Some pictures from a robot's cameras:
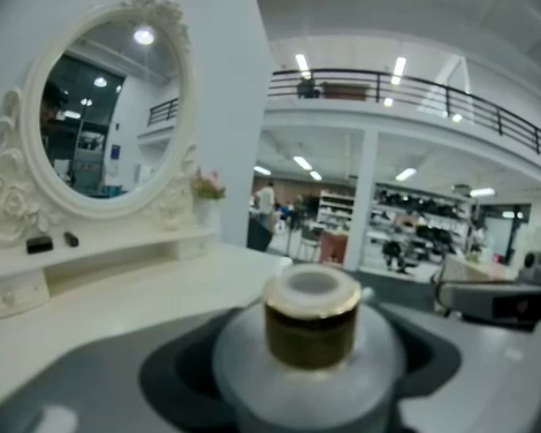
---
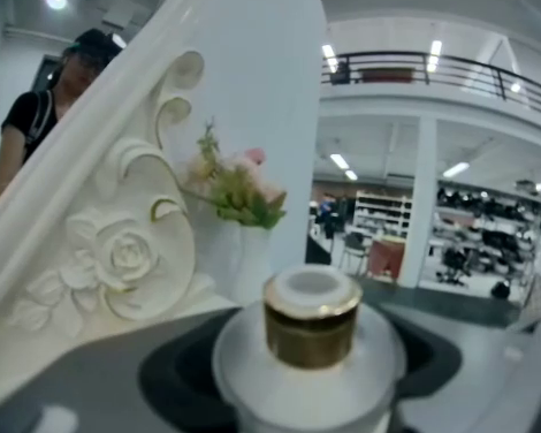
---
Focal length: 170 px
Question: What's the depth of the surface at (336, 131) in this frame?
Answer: 2.42 meters.

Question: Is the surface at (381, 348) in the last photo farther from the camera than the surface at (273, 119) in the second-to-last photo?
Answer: No.

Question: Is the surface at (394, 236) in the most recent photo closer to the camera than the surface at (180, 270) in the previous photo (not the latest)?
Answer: No.

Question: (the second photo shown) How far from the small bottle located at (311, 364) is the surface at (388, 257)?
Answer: 2.27 meters.

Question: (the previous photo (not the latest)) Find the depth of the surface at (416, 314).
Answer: 0.08 meters.

